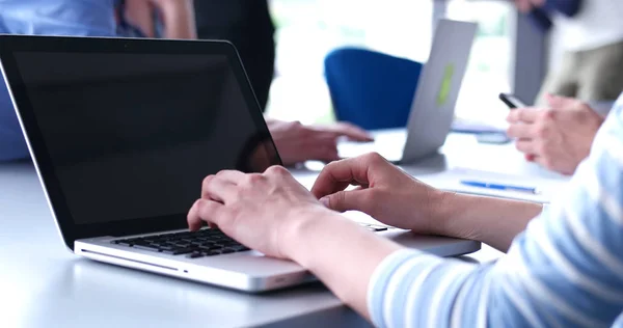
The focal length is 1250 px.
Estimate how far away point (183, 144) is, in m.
1.474
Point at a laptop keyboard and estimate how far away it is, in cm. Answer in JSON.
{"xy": [196, 242], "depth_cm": 129.3}
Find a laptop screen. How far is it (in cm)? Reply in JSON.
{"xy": [140, 128], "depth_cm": 144.3}
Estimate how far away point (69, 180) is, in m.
1.344
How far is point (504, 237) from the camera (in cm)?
135.0
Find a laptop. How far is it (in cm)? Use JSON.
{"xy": [427, 100], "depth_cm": 198.8}
